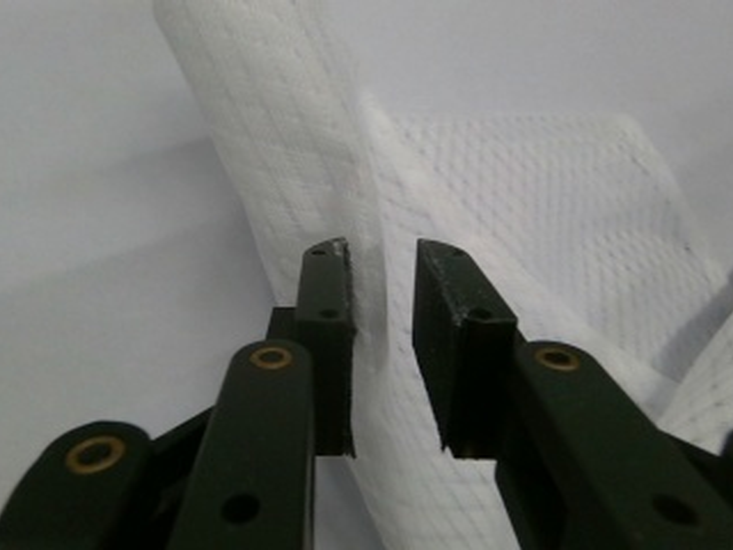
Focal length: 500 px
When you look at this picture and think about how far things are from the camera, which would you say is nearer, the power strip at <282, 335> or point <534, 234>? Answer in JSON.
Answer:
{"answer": null}
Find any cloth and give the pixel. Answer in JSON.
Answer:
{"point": [305, 173]}
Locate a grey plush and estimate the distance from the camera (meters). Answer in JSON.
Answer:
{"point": null, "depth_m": null}
